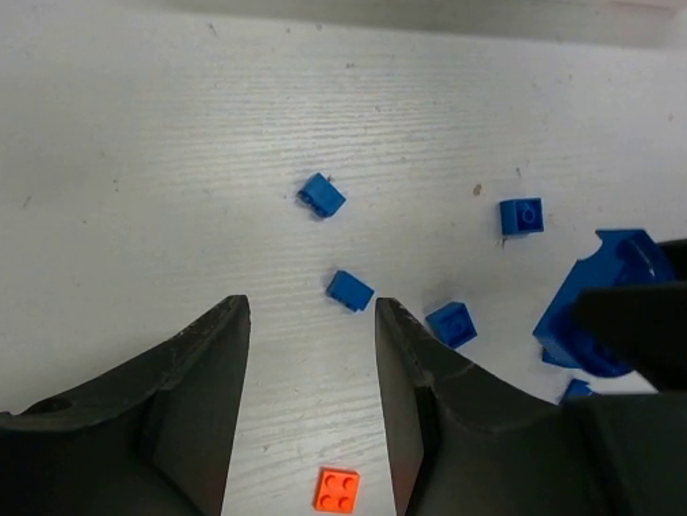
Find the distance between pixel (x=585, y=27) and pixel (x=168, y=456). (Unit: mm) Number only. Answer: 278
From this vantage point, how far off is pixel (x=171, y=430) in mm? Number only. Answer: 78
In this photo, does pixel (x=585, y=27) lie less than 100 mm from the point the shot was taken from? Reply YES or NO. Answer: NO
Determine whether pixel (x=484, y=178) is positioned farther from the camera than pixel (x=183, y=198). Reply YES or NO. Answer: YES
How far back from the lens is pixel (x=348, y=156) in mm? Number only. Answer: 220
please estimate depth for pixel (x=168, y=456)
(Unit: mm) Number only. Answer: 78
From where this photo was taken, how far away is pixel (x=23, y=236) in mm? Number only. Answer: 180
